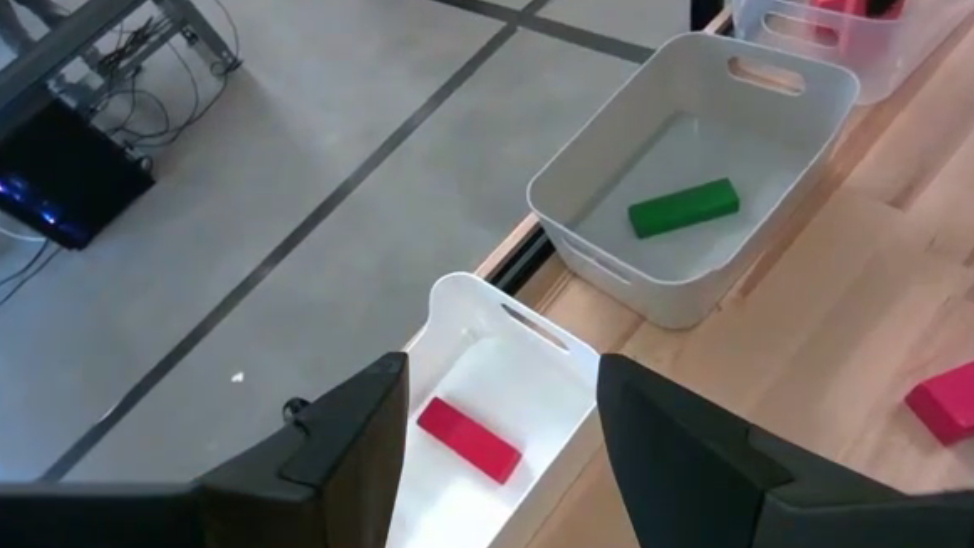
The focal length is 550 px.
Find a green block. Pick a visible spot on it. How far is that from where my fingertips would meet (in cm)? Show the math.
Where the fingertips would meet: at (513, 381), depth ~ 11.0 cm
Green block: at (703, 203), depth ~ 40.3 cm
Ahead = object depth - fingertip depth = 40.3 - 11.0 = 29.3 cm
Right of the fingertips ~ 16.9 cm
Down from the fingertips ~ -8.1 cm
Straight-line distance = sqrt(ahead**2 + right**2 + down**2) = sqrt(29.3**2 + 16.9**2 + (-8.1)**2) = 34.8 cm
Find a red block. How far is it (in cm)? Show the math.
Location: (446, 423)
Edge pixels: (427, 408), (513, 470)
Size in the image = sqrt((513 - 427)**2 + (470 - 408)**2) = 106 px
Physical size ~ 7.6 cm
Depth = focal length * physical size / size in the image = 550 * 7.6 / 106 = 39.4 cm
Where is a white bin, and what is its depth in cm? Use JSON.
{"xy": [696, 124], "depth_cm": 45.3}
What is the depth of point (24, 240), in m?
2.56
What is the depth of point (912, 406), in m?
0.30
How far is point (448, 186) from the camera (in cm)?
176.9
